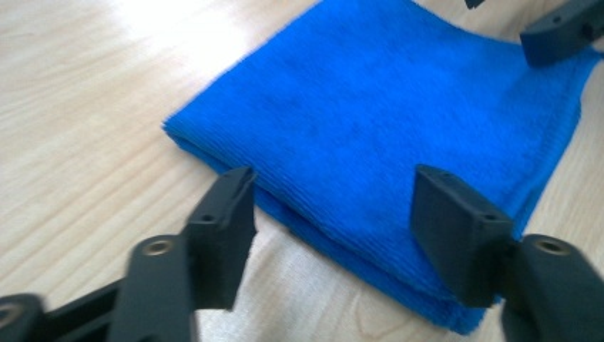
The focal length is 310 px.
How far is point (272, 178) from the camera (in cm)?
12.8
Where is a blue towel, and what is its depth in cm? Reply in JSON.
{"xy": [376, 91], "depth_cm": 15.6}
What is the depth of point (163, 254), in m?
0.06
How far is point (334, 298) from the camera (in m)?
0.12
